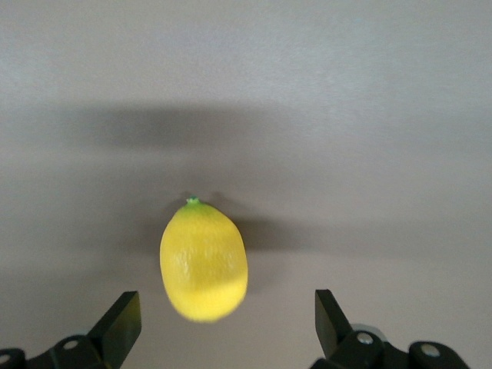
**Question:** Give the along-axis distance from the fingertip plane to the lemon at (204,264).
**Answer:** Approx. 28 mm.

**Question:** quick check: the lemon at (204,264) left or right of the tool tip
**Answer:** Looks like left.

